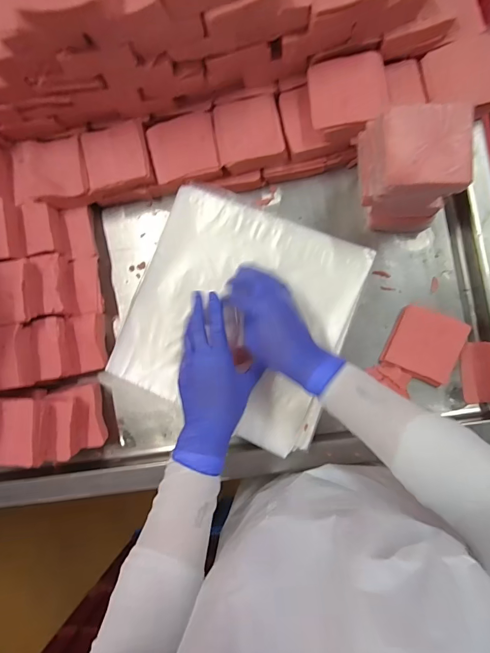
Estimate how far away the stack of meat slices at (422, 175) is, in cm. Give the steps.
Edges: (415, 104), (415, 232)
Physical size ≈ 16.0 cm
Size in pixels = 232 − 104 = 128 px
Focal length ≈ 370 px
Distance from the camera = focal length × physical size / size in pixels = 370 × 16.0 / 128 = 46.2 cm
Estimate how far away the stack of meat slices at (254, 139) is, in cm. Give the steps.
Edges: (242, 99), (258, 170)
Physical size ≈ 10.6 cm
Size in pixels = √((258 − 242)² + (170 − 99)²) = 73 px
Distance from the camera = focal length × physical size / size in pixels = 370 × 10.6 / 73 = 53.7 cm
